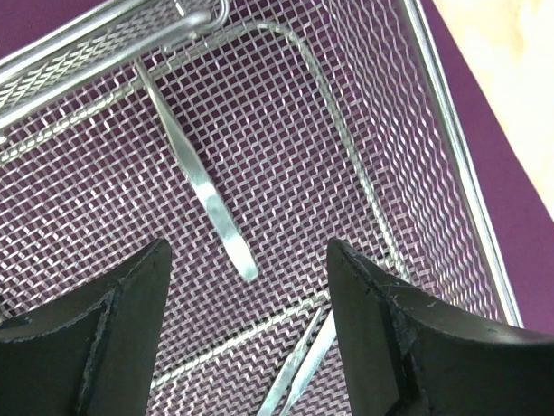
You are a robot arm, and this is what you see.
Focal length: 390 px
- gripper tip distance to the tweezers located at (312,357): 121 mm
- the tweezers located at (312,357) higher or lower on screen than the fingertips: Lower
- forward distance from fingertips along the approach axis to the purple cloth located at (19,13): 99 mm
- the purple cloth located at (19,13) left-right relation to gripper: Left
